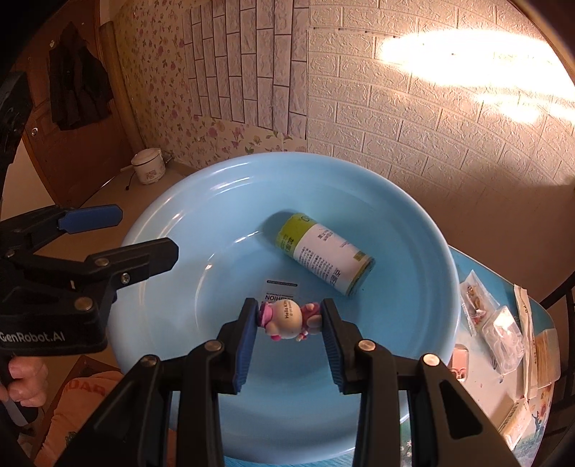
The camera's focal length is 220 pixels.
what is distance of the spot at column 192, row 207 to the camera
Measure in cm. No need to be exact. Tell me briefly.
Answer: That's 20cm.
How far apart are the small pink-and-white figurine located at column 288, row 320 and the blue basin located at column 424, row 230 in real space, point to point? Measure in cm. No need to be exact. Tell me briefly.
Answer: My estimate is 13cm.
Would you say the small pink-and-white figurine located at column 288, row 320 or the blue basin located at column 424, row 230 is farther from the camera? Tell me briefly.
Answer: the blue basin
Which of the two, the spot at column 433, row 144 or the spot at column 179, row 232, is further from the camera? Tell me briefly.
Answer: Probably the spot at column 433, row 144.
